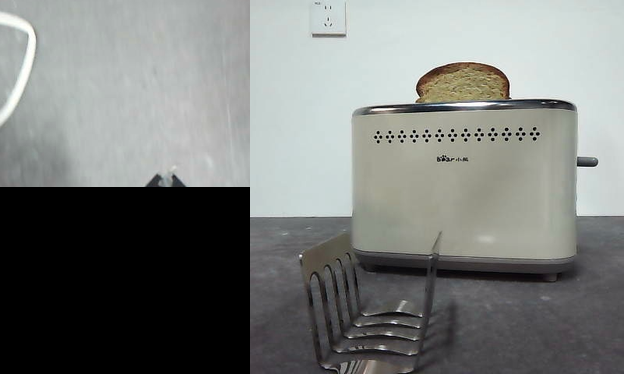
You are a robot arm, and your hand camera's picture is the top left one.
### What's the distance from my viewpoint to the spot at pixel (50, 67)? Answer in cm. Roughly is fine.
about 47 cm

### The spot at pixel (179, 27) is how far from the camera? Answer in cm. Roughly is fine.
about 47 cm

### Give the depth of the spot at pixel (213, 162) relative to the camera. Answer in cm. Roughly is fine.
about 39 cm

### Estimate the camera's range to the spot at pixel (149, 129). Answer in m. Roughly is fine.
about 0.42 m

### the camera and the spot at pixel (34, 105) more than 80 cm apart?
no

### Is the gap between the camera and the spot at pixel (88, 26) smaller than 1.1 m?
yes

